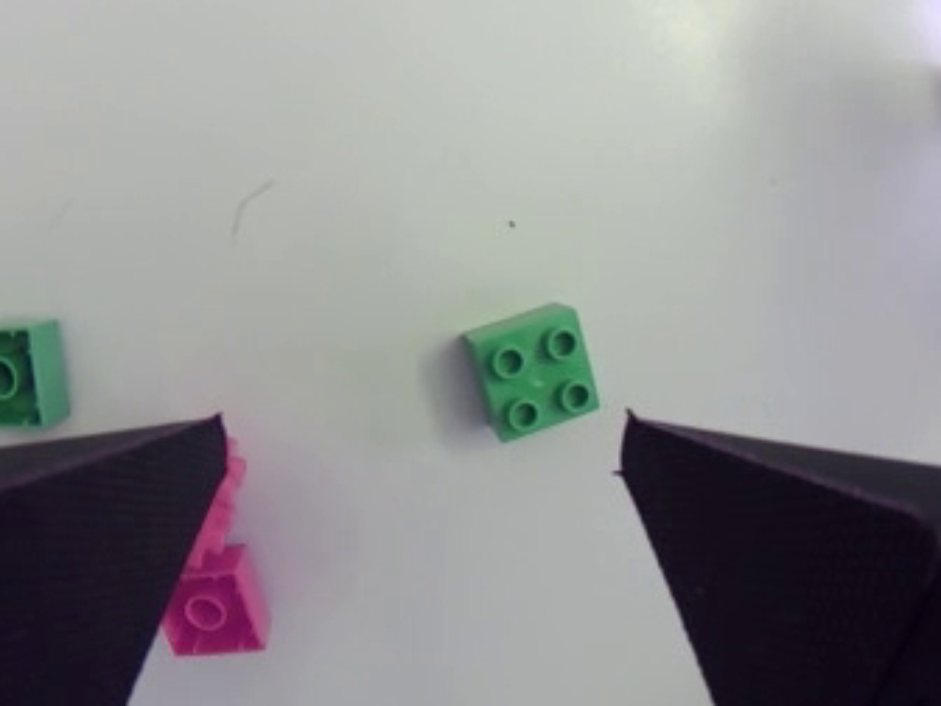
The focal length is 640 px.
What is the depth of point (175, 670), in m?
0.190
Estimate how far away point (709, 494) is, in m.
0.080
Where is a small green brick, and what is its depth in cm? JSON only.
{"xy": [525, 348], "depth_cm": 17.7}
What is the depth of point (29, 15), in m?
0.176
